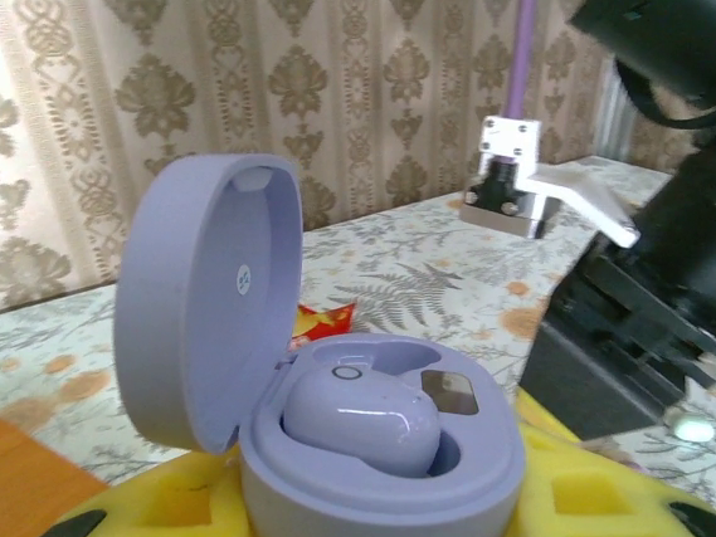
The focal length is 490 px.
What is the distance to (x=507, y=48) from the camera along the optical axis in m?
0.647

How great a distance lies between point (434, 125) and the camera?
63.0cm

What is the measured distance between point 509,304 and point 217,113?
32.9cm

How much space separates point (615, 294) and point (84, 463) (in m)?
0.293

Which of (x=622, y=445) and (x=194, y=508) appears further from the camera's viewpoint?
(x=622, y=445)

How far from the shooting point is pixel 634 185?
0.675m

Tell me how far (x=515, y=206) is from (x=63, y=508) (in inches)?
10.10

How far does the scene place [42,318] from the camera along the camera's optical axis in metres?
0.423

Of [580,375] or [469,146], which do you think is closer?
[580,375]

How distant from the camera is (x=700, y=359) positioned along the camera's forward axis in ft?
0.553

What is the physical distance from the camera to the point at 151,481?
68 mm

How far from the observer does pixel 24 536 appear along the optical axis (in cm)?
22.8

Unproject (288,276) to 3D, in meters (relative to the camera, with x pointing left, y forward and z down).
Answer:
(0.014, 0.099, 0.002)

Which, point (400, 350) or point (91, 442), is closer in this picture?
point (400, 350)

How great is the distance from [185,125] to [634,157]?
72.1 centimetres

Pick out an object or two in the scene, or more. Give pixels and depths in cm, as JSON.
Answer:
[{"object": "wallpaper", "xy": [385, 96], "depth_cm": 57.5}]

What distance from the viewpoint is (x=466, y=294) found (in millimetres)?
433

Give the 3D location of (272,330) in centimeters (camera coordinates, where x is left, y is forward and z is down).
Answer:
(1.6, 9.5, 1.2)
